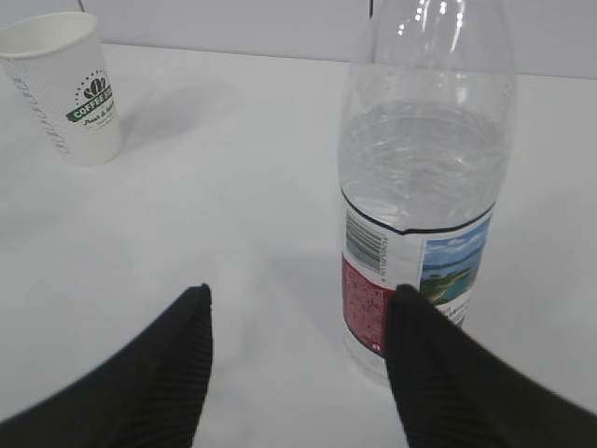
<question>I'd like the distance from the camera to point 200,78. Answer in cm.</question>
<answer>51.7 centimetres</answer>
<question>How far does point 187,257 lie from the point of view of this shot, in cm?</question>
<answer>32.1 centimetres</answer>
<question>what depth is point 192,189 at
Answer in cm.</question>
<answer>37.4 centimetres</answer>
